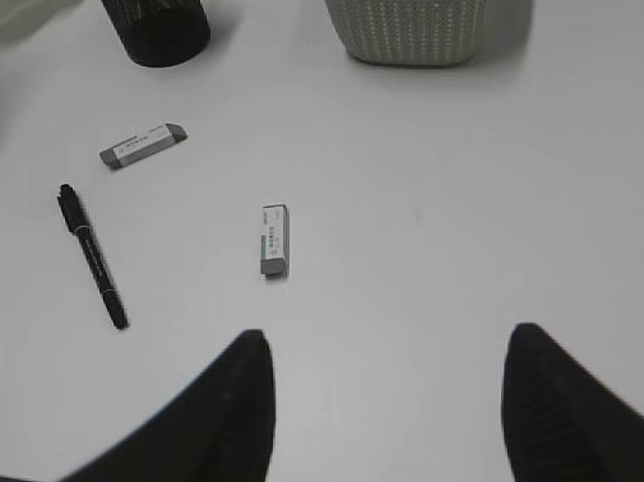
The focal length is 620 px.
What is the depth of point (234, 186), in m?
0.463
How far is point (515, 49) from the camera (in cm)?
53.3
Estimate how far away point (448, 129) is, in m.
0.483
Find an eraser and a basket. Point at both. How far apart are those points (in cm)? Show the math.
Eraser: pixel (276, 214), depth: about 43.1 cm
Basket: pixel (435, 29), depth: about 48.4 cm
Offset across the image: about 18.4 cm
Depth offset = 48.4 - 43.1 = 5.3 cm
Total distance = sqrt(offset across the image^2 + depth offset^2) = sqrt(18.4^2 + 5.3^2) = 19.1 cm
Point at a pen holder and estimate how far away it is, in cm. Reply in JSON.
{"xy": [152, 1], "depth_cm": 51.5}
